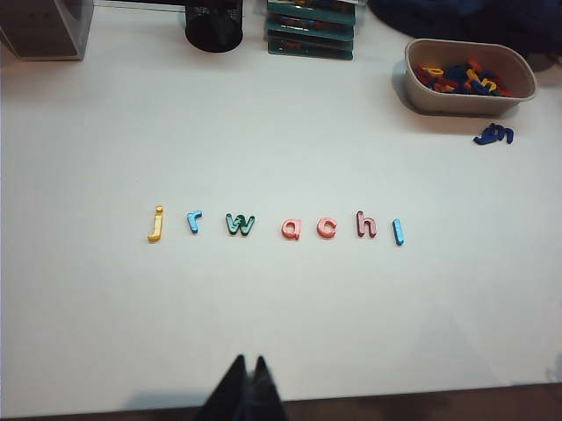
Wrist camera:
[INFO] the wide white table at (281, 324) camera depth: 40 centimetres
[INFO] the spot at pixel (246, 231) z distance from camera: 44 centimetres
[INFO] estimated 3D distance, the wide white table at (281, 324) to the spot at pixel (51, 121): 36 centimetres
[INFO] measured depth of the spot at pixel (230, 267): 42 centimetres
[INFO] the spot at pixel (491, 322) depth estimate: 43 centimetres
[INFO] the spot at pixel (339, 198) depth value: 48 centimetres
